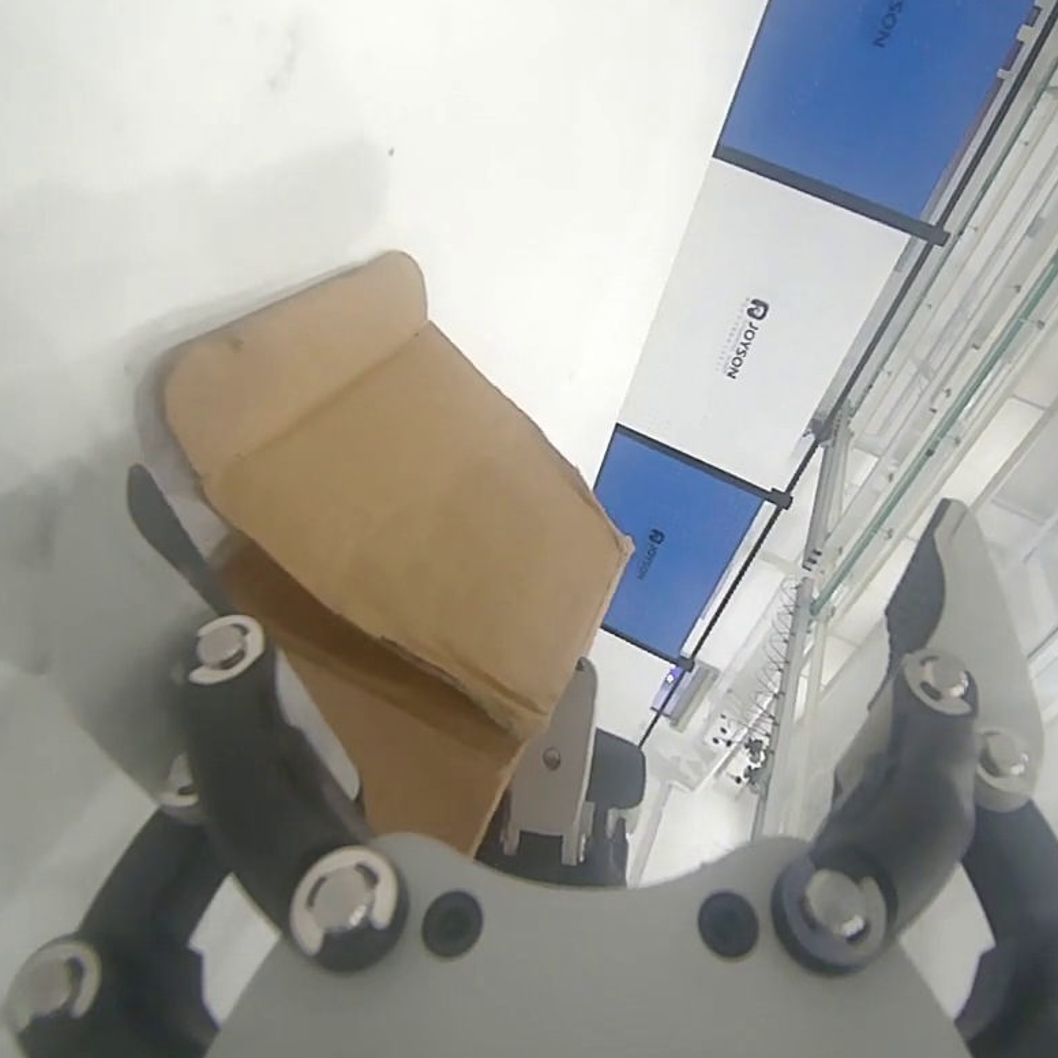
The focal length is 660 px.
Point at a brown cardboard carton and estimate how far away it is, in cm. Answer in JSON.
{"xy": [435, 565], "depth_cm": 13.6}
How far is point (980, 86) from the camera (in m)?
2.467
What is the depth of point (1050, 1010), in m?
0.063
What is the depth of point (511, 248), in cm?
21.7
